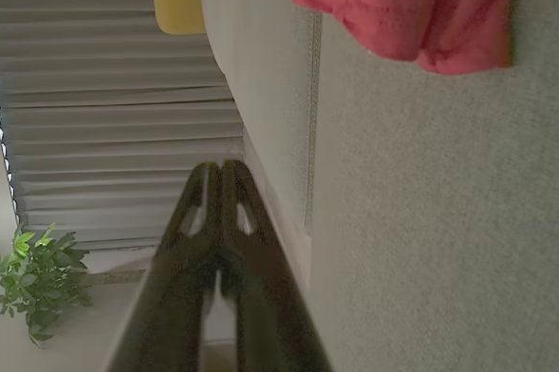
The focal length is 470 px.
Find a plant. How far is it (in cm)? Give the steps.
Location: (40, 269)
Edges: (1, 287), (79, 282)
Span in pixels = √((79 - 1)² + (287 - 282)²) = 78 px
True span ≈ 56.9 cm
Distance = focal length × true span / span in pixels = 470 × 56.9 / 78 = 342.9 cm
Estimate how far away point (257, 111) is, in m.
0.83
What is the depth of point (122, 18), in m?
3.65
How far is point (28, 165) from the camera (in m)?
4.03
